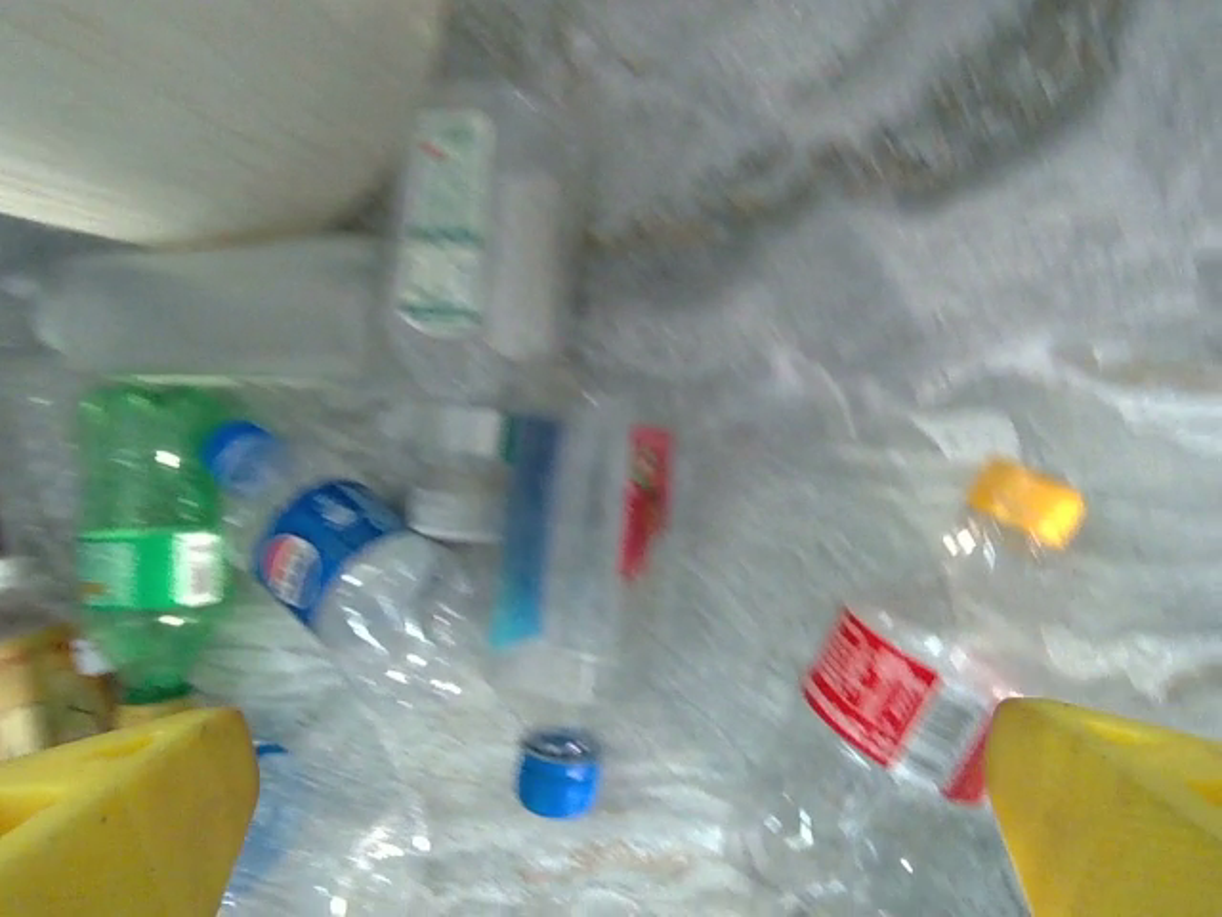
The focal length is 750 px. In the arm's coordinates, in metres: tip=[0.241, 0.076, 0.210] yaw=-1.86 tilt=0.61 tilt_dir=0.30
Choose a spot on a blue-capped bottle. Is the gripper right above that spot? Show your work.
Blue-capped bottle: pixel (562, 535)
Going straight down, the gripper lands at: (812, 581)
Error right in the image ≈ -0.089 m
Error up in the image ≈ 0.018 m
Image right, in the arm's axes = (cos(yaw), sin(yaw)) = (cos(-1.86), sin(-1.86)) = (-0.285, -0.958)
Image up, in the arm's axes = (-sin(yaw), cos(yaw)) = (0.958, -0.285)
Move = error right * image right + error up * image up = -0.089 * (-0.285, -0.958) + 0.018 * (0.958, -0.285) = (0.043, 0.080) m
New position = tip + move = (0.241, 0.076) + (0.043, 0.080) = (0.284, 0.156) m
Length of the move = sqrt(0.043^2 + 0.080^2) = 0.091 m
Lined up (within 0.02 m)? 0.091 >= 0.02, so no
